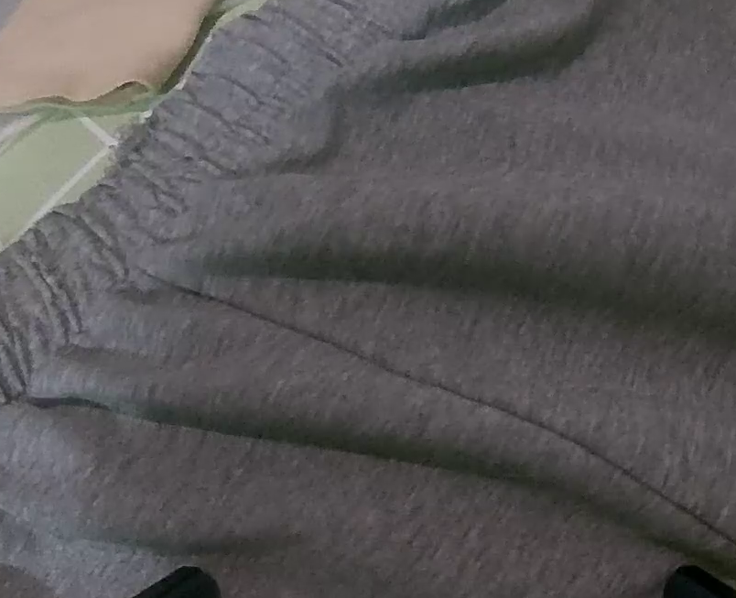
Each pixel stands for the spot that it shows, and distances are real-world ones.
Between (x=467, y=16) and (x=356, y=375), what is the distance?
100 mm

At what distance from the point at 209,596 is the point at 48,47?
190 millimetres

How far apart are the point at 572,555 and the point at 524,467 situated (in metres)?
0.021

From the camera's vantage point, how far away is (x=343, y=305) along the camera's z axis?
5.67 inches

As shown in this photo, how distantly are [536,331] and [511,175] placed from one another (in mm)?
35

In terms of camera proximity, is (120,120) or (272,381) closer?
(272,381)

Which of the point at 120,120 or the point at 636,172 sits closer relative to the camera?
the point at 636,172

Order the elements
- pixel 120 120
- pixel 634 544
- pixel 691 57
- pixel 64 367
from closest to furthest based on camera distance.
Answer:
pixel 634 544, pixel 64 367, pixel 691 57, pixel 120 120

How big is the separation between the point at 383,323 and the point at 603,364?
1.83 inches

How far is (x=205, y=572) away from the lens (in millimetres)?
123

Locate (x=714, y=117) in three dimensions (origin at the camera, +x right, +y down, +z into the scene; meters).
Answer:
(0.087, -0.050, 0.159)

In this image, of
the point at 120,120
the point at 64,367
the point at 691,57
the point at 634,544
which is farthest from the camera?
the point at 120,120

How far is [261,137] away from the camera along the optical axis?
0.164 m

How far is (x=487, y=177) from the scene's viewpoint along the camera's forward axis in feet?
0.484

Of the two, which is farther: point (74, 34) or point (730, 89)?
point (74, 34)

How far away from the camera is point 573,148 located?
15.1 cm

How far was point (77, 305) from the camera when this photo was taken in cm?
15.4

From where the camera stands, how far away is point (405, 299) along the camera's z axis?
144mm

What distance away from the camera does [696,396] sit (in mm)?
132

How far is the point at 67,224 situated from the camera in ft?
0.546

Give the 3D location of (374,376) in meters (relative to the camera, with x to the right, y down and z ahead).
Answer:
(0.001, 0.016, 0.138)

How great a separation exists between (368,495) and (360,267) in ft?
0.154

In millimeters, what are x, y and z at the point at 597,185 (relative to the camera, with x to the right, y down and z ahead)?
(48, -25, 141)
